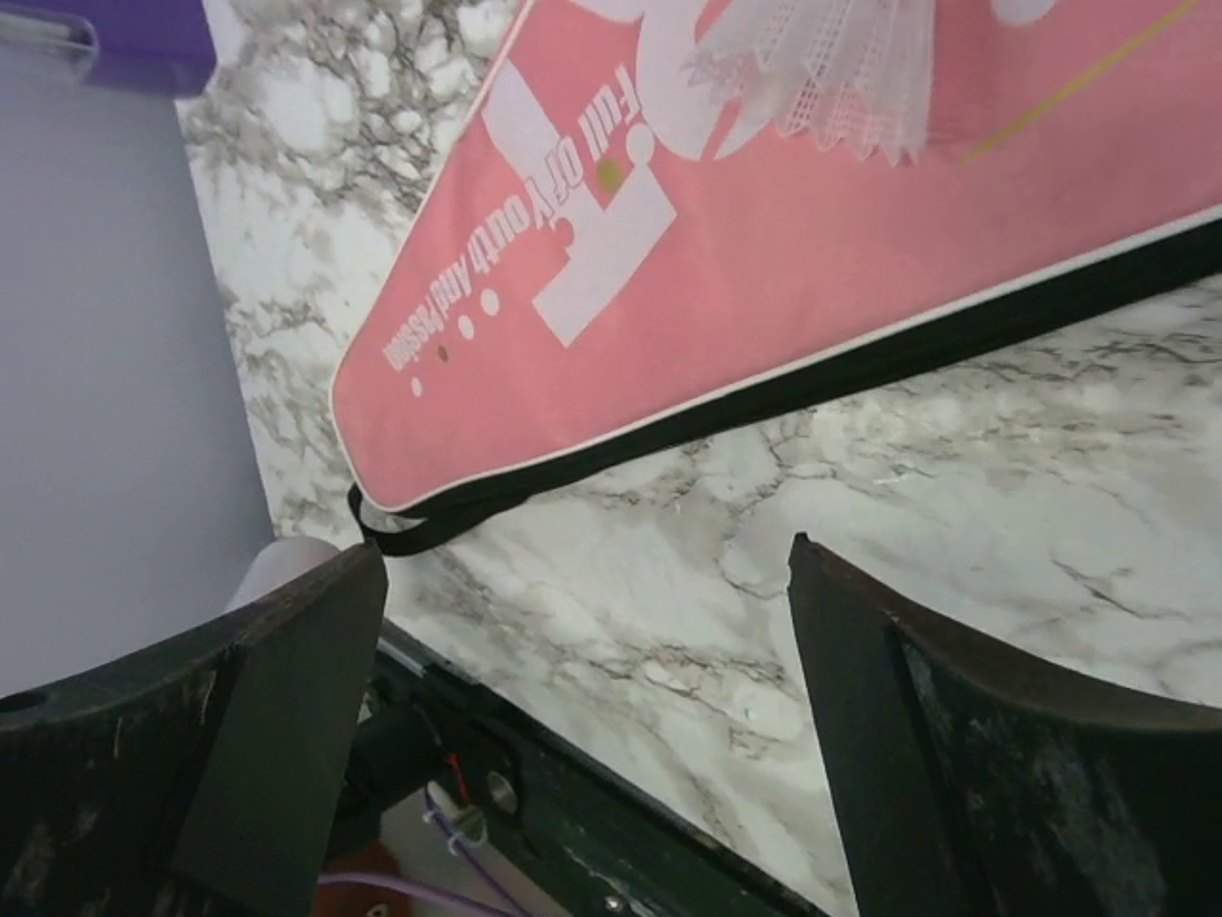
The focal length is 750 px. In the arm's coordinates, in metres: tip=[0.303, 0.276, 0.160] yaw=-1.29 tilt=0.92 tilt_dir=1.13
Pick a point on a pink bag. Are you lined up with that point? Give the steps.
Pink bag: pixel (634, 272)
Spot straight below the gripper: (892, 427)
Error right in the picture ≈ -0.093 m
Error up in the picture ≈ 0.046 m
Picture right, in the arm's axes = (cos(yaw), sin(yaw)) = (cos(-1.29), sin(-1.29)) = (0.277, -0.961)
Picture up, in the arm's axes = (-sin(yaw), cos(yaw)) = (0.961, 0.277)
Move = error right × picture right + error up × picture up = -0.093 × (0.277, -0.961) + 0.046 × (0.961, 0.277) = (0.018, 0.102) m
Target = tip + move = (0.303, 0.276) + (0.018, 0.102) = (0.321, 0.378) m
Distance to move = √(0.018² + 0.102²) = 0.104 m
Lined up (within 0.02 m)? 0.104 ≥ 0.02, so no
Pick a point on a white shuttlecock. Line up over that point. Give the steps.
White shuttlecock: pixel (804, 86)
Spot straight below the gripper: (892, 427)
Error right in the picture ≈ -0.026 m
Error up in the picture ≈ 0.099 m
Picture right, in the arm's axes = (cos(yaw), sin(yaw)) = (cos(-1.29), sin(-1.29)) = (0.277, -0.961)
Picture up, in the arm's axes = (-sin(yaw), cos(yaw)) = (0.961, 0.277)
Move = error right × picture right + error up × picture up = -0.026 × (0.277, -0.961) + 0.099 × (0.961, 0.277) = (0.088, 0.052) m
Target = tip + move = (0.303, 0.276) + (0.088, 0.052) = (0.391, 0.328) m
Distance to move = √(0.088² + 0.052²) = 0.102 m
Lined up to begin with (within 0.02 m)? 0.102 ≥ 0.02, so no
